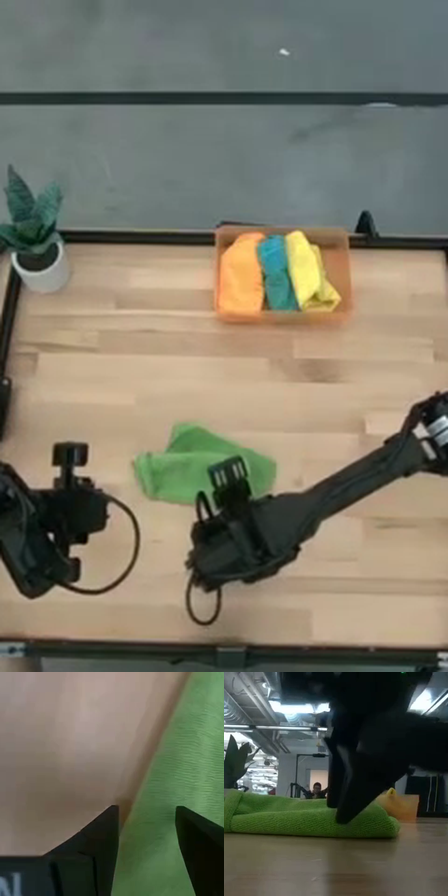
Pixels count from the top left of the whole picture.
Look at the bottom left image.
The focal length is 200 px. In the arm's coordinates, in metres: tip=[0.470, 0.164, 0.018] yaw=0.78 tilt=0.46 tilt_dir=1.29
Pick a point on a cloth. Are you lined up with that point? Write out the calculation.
Cloth: at (218, 765)
Spot straight below the gripper: (136, 813)
Error right in the image ≈ 0.050 m
Error up in the image ≈ 0.028 m
Image right, in the arm's axes = (cos(yaw), sin(yaw)) = (cos(0.78), sin(0.78)) = (0.711, 0.703)
Image up, in the arm's axes = (-sin(yaw), cos(yaw)) = (-0.703, 0.711)
Move = error right × image right + error up × image up = 0.050 × (0.711, 0.703) + 0.028 × (-0.703, 0.711) = (0.016, 0.055) m
Goal = tip + move = (0.470, 0.164) + (0.016, 0.055) = (0.486, 0.219) m
Length of the move = √(0.016² + 0.055²) = 0.057 m
Lined up (within 0.02 m)? 0.057 ≥ 0.02, so no
